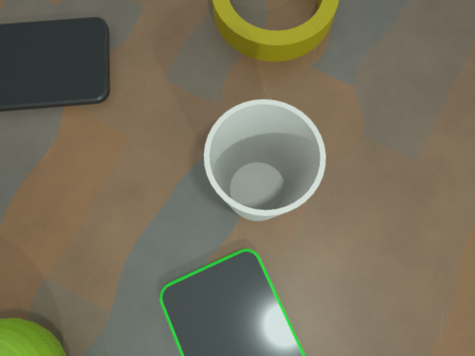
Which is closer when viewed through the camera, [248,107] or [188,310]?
[248,107]

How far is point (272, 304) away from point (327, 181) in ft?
0.33

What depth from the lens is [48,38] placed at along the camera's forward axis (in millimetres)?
336

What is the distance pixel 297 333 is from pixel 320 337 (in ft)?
0.05

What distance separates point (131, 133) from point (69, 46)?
8.8cm

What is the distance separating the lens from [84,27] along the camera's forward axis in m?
0.34

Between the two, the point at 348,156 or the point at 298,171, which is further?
the point at 348,156

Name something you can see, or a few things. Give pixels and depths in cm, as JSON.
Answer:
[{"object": "cup", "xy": [264, 159], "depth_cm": 30.8}]

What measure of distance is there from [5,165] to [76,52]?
104 millimetres

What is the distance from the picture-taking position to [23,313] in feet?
0.96

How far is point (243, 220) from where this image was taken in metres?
0.31

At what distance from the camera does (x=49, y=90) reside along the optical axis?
0.33 metres

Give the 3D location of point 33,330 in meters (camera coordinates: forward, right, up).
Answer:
(0.249, -0.122, -0.091)

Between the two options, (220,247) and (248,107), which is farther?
(220,247)

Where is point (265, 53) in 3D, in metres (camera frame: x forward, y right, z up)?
(0.330, 0.022, 0.098)

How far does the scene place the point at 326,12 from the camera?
0.32 m

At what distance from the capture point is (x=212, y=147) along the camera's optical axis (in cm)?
23.7

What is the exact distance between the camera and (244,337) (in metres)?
0.28
